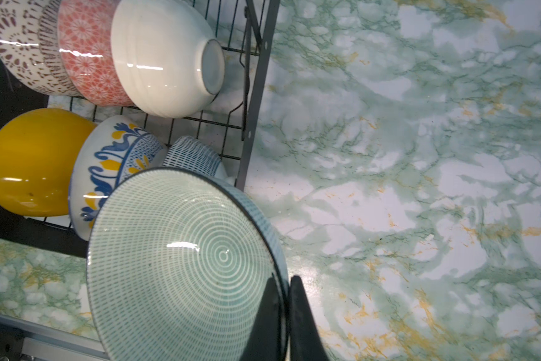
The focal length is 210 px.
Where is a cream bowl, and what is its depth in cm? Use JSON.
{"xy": [166, 49], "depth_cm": 18.4}
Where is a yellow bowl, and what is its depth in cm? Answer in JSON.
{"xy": [34, 147], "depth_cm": 19.2}
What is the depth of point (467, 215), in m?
0.273
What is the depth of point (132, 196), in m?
0.116
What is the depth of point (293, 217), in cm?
28.2
